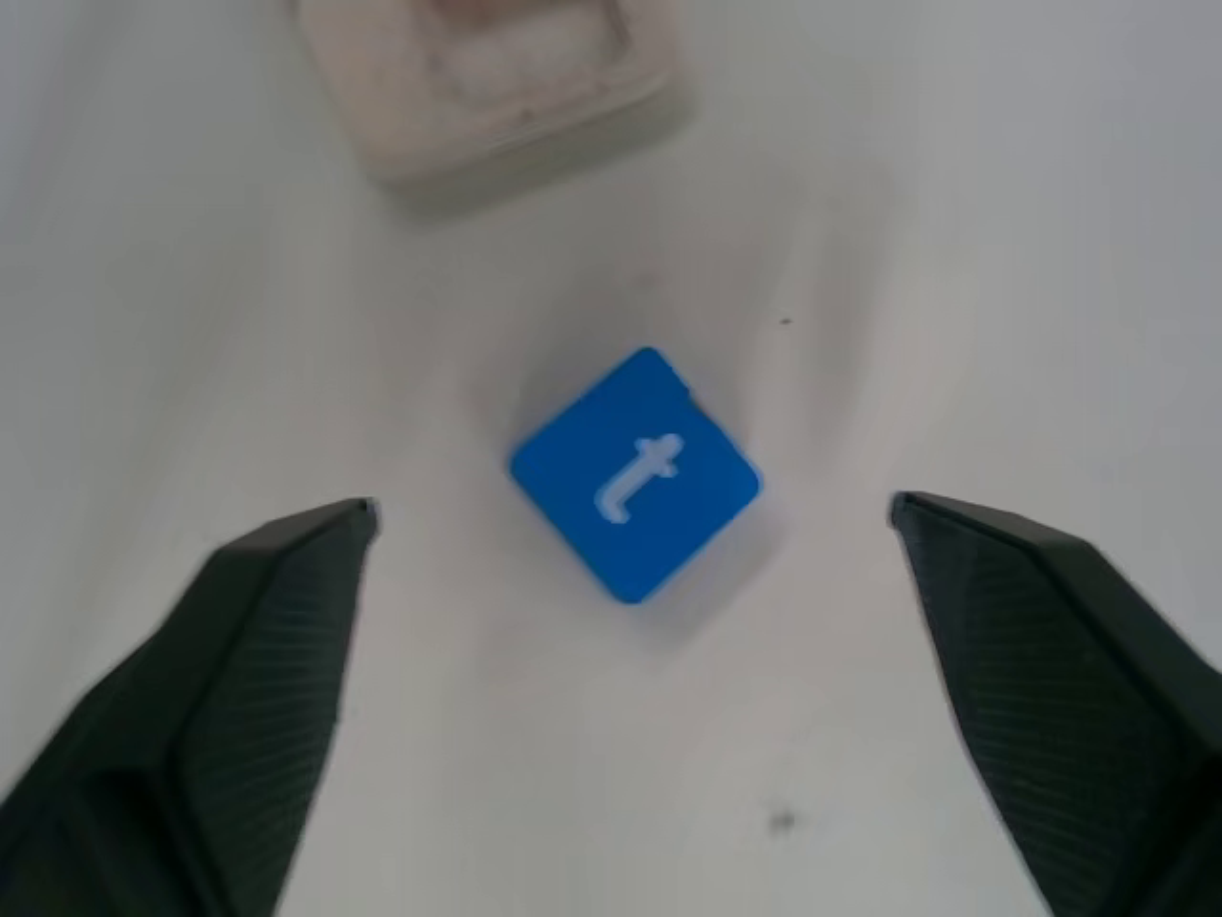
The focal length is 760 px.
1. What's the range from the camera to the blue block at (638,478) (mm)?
approx. 130 millimetres
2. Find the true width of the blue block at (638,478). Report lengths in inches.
approx. 1.3 inches
